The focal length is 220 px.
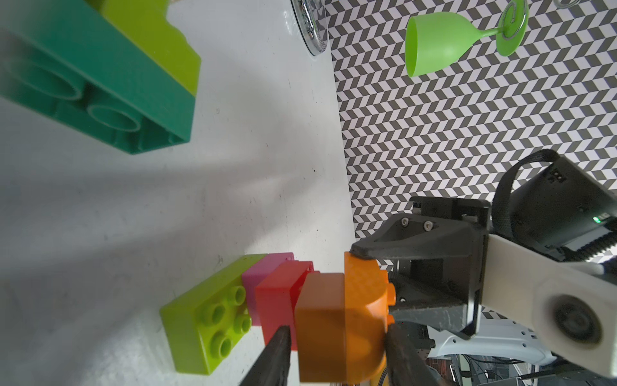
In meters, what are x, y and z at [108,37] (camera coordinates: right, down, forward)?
(-0.061, -0.045, 0.060)

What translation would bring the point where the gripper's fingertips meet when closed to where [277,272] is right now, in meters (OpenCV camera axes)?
(-0.029, -0.016, 0.029)

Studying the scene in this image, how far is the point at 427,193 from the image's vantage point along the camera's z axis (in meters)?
0.636

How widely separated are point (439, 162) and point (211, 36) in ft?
1.982

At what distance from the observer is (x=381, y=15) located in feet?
1.769

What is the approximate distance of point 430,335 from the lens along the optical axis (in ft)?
1.239

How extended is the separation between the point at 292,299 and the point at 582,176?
0.218m

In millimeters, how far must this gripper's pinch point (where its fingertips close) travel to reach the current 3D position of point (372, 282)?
28

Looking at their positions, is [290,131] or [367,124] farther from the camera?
[367,124]

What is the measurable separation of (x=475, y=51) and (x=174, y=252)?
2.311ft

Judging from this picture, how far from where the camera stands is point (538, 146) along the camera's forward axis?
54.1cm

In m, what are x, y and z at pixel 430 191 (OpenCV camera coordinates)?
(0.302, -0.046, 0.634)

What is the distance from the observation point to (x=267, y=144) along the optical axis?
0.203 metres

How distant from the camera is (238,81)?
168 millimetres

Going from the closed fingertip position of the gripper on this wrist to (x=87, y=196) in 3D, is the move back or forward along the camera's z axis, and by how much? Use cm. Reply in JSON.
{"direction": "back", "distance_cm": 1.9}

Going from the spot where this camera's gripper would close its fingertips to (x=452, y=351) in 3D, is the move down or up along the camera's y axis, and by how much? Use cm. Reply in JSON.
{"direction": "down", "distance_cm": 17.4}

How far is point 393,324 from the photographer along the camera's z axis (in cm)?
9.2

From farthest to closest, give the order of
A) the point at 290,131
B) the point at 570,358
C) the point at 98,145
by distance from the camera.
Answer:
the point at 290,131 → the point at 570,358 → the point at 98,145

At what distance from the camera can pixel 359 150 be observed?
64.4 centimetres

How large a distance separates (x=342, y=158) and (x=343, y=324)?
507 millimetres

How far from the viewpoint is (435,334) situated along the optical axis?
0.378 m

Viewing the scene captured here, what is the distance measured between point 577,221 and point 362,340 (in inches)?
7.83

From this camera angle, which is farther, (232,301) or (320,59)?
(320,59)

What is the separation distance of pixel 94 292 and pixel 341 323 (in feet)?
0.291

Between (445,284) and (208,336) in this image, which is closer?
(208,336)

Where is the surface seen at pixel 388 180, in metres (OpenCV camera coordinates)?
(0.185, -0.076, 0.651)

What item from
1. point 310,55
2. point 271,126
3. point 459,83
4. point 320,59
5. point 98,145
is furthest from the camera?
point 459,83
